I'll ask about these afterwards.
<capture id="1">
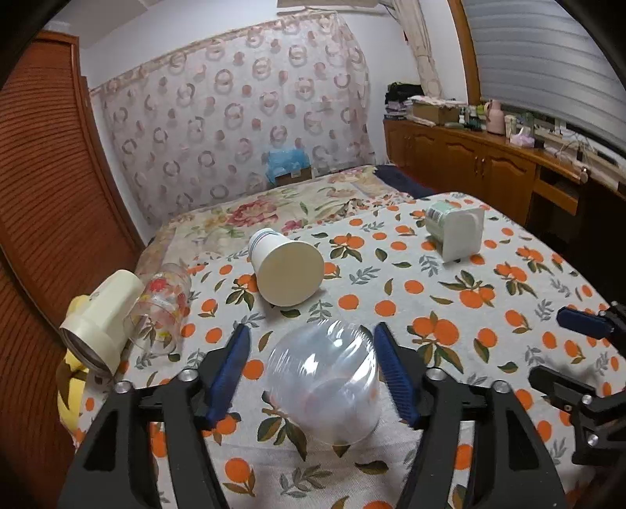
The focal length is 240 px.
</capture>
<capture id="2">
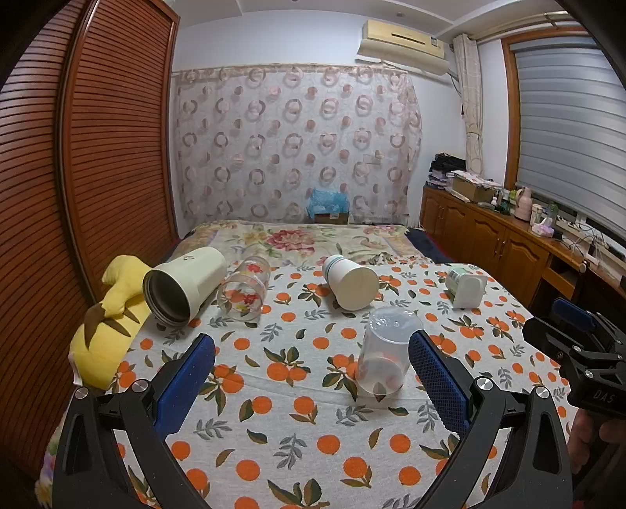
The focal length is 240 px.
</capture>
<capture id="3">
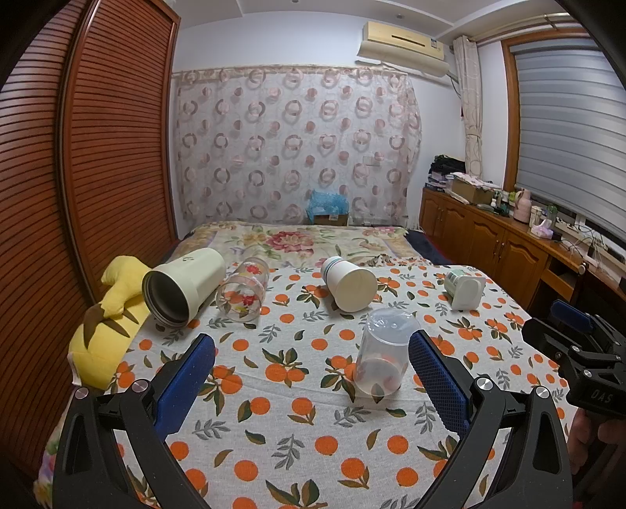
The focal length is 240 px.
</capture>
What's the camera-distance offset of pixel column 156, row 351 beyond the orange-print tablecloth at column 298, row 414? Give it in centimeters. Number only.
4.9
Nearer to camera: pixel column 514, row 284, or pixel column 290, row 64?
pixel column 514, row 284
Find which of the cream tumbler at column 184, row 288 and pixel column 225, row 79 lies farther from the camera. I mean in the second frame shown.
pixel column 225, row 79
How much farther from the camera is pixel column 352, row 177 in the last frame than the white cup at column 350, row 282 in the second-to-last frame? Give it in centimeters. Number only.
176.9
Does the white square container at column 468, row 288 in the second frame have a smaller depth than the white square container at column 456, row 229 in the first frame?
no
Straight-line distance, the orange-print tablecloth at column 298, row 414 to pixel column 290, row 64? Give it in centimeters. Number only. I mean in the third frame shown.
237.5
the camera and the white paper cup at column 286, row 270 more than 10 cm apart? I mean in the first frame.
yes
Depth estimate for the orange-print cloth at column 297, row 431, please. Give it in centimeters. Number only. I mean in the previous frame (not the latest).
18.7
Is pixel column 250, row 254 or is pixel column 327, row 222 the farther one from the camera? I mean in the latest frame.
pixel column 327, row 222
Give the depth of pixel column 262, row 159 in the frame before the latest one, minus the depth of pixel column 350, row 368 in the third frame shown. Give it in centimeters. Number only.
170.0
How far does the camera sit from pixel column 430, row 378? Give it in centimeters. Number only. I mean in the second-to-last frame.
8.4
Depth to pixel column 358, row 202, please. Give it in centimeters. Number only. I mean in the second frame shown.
219.6
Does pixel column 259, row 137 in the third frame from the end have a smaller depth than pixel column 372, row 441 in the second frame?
no
